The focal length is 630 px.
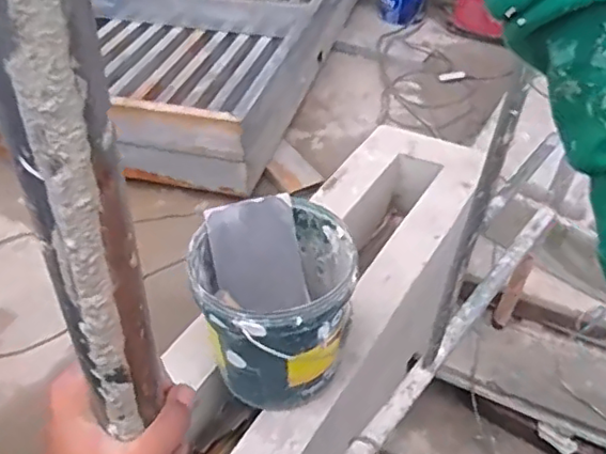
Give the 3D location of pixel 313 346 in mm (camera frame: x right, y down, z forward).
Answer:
(19, 216, 1133)

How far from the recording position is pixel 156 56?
104.05 inches

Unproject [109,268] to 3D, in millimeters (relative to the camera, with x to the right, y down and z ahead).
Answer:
(-88, 19, 285)

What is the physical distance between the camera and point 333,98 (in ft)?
8.80

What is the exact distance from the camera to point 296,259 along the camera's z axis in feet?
4.02

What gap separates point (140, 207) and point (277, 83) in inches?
26.03

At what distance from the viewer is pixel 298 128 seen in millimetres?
2494

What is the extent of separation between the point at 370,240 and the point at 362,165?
237 mm

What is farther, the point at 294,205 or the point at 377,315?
the point at 377,315

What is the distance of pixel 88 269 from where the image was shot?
0.28 m

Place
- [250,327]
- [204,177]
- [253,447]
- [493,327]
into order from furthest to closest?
[204,177] → [493,327] → [253,447] → [250,327]

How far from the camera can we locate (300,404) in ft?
4.14

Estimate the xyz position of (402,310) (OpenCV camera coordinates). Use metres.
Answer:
(0.243, 0.204, 1.536)

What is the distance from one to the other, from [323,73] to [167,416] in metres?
2.58

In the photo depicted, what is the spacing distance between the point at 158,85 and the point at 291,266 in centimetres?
151.3

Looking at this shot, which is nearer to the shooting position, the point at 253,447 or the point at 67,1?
the point at 67,1

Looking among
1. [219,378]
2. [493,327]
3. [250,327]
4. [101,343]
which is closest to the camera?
[101,343]

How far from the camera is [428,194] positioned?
1.76m

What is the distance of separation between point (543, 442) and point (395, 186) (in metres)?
0.80

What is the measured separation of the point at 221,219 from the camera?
1.19m

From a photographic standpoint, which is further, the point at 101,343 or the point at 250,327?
the point at 250,327

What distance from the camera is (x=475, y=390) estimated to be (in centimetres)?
178.8

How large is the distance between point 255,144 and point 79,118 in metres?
1.91
